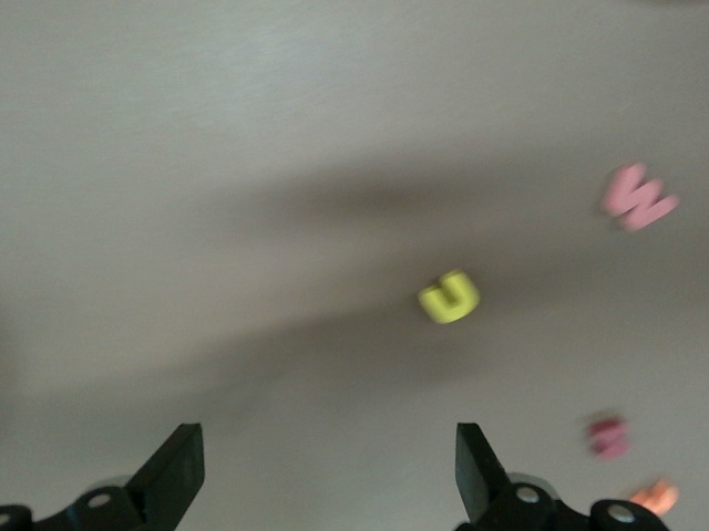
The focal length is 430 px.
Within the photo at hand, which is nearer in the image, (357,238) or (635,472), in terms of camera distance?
(357,238)

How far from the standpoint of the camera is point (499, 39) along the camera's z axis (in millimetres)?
204

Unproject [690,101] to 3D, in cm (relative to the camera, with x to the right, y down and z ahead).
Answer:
(17.1, -8.7, 21.9)

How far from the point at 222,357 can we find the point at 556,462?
230mm

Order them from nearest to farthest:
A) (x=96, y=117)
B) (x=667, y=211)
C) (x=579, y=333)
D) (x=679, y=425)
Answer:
(x=96, y=117)
(x=667, y=211)
(x=579, y=333)
(x=679, y=425)

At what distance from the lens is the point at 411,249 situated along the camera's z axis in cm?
23.4

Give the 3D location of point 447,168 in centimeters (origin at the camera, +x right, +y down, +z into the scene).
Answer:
(4.6, -5.3, 22.2)

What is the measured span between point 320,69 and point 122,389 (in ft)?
0.690

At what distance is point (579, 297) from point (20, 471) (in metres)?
0.355

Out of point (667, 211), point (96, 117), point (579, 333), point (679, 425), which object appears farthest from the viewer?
point (679, 425)

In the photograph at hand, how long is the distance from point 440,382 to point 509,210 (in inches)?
4.31

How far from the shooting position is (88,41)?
194mm

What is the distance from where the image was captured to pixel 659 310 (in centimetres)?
25.5

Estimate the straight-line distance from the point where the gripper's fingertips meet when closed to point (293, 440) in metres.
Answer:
0.117

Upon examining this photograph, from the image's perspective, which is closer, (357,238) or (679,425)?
(357,238)

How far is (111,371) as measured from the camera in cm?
24.6

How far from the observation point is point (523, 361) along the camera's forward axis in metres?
0.260

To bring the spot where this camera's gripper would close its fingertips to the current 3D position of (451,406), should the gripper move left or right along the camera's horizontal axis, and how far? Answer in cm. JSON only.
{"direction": "right", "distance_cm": 6.9}

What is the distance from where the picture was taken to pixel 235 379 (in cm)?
25.2

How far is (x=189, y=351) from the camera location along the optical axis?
0.245m

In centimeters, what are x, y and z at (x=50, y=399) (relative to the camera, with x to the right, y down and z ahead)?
(-18.0, 7.6, 24.9)

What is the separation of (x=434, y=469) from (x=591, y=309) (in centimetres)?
14.2

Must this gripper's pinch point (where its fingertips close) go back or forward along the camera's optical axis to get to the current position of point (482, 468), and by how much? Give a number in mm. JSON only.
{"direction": "back", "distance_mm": 46}

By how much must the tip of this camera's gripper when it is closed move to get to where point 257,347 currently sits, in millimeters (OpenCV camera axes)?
(-47, -18, 82)

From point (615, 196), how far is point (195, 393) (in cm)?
26.0

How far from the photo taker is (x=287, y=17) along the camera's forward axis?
0.196m

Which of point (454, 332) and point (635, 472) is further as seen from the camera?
point (635, 472)
